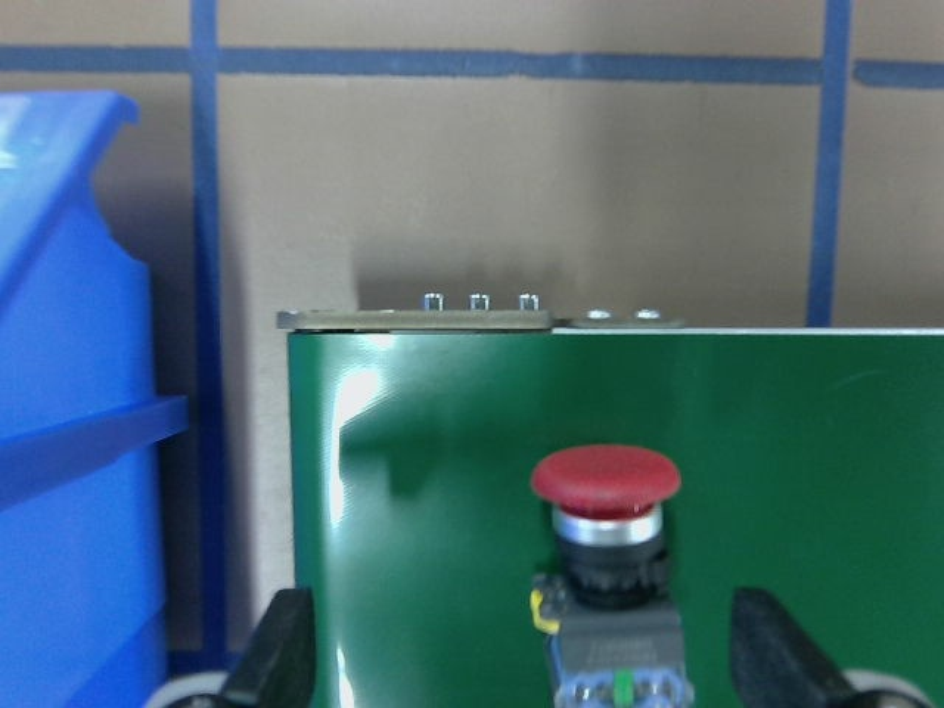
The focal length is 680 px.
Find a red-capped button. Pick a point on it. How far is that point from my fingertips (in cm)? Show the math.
Where the fingertips would meet: pixel (528, 602), depth ~ 16.0 cm
Red-capped button: pixel (592, 480), depth ~ 19.9 cm
Forward = object depth - fingertip depth = 19.9 - 16.0 = 3.9 cm
Right of the fingertips ~ 2.1 cm
Down from the fingertips ~ -2.2 cm
Distance = sqrt(forward**2 + right**2 + down**2) = sqrt(3.9**2 + 2.1**2 + (-2.2)**2) = 4.9 cm
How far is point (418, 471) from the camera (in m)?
0.207
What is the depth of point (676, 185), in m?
0.265
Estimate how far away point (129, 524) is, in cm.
24.4
